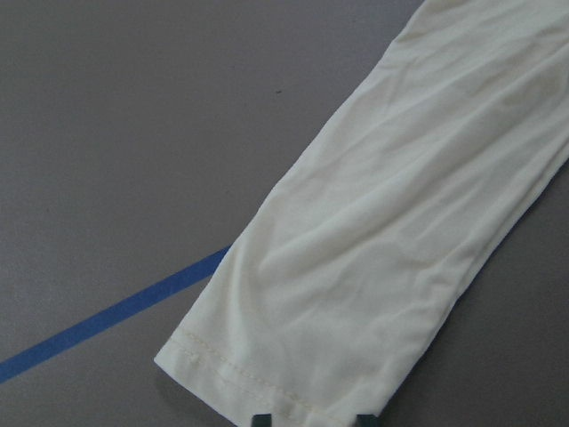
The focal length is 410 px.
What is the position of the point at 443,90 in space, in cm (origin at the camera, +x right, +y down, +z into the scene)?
(8.5, -6.8, 22.2)

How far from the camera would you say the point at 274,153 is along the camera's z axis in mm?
229

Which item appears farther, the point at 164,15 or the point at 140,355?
the point at 164,15

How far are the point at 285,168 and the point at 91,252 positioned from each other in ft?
0.375

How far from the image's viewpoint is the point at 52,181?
0.813ft

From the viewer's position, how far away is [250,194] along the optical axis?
221mm

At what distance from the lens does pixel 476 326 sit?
175mm

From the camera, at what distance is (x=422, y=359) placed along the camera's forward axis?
17.3 centimetres

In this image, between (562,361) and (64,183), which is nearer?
(562,361)

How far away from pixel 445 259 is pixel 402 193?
3.7cm

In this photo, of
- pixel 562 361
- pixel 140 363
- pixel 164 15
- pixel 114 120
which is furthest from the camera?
pixel 164 15

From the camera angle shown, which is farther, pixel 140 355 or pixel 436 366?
pixel 140 355

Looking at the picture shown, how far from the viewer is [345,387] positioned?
16.9cm

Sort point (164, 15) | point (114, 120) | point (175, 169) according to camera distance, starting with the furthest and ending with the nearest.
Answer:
1. point (164, 15)
2. point (114, 120)
3. point (175, 169)

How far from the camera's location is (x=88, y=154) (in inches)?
9.91

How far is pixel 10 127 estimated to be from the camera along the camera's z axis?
0.273 m

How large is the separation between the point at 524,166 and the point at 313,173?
10.1 cm

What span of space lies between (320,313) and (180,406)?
0.242 ft

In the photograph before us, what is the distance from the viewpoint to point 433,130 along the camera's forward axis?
8.41 inches

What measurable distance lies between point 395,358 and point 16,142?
261 mm

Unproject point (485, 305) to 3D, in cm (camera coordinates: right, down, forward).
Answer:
(8.6, 3.9, 17.7)

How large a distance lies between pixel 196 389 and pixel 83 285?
0.086 m

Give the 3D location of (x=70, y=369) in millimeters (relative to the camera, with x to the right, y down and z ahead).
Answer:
(-103, 74, 198)
